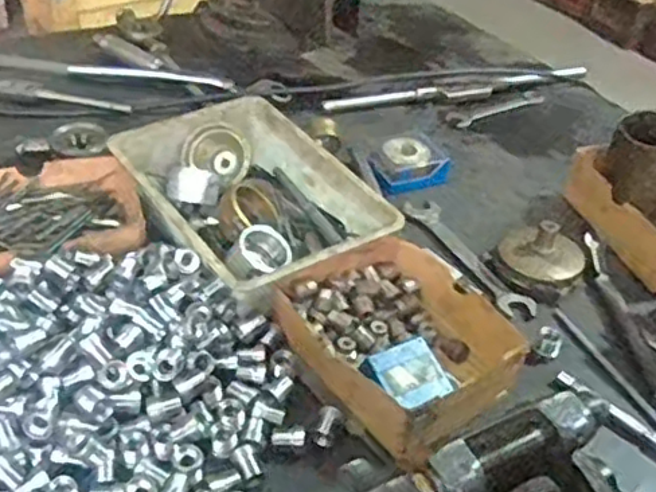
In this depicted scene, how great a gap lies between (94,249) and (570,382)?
0.399m

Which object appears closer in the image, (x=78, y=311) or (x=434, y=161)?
(x=78, y=311)

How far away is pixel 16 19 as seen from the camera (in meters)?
2.349

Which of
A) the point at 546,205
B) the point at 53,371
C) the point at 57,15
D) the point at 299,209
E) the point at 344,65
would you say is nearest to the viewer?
the point at 53,371

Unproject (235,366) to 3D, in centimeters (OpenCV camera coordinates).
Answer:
(-7.1, 9.2, 57.8)

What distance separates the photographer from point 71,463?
0.492 meters

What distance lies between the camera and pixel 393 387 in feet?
1.820

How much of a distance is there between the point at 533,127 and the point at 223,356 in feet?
1.764

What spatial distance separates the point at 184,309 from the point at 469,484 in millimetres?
309

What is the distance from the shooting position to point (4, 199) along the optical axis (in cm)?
66.9

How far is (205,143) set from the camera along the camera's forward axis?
2.488 feet

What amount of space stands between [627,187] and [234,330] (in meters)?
0.413

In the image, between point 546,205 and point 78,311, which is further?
point 546,205

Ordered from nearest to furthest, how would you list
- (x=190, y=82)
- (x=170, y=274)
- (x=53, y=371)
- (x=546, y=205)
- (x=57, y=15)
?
(x=53, y=371)
(x=170, y=274)
(x=546, y=205)
(x=190, y=82)
(x=57, y=15)

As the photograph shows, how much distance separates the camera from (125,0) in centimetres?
218.3

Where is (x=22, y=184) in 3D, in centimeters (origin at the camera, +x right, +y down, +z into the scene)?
(-28.3, -5.7, 68.1)

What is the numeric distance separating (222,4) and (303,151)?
407mm

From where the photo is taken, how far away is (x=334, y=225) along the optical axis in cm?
70.5

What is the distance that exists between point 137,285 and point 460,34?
2.447ft

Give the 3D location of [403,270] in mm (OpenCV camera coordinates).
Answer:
(65, 21, 658)

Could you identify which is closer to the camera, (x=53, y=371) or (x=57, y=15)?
(x=53, y=371)

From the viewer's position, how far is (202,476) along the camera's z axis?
0.516 metres

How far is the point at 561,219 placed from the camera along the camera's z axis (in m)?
0.790
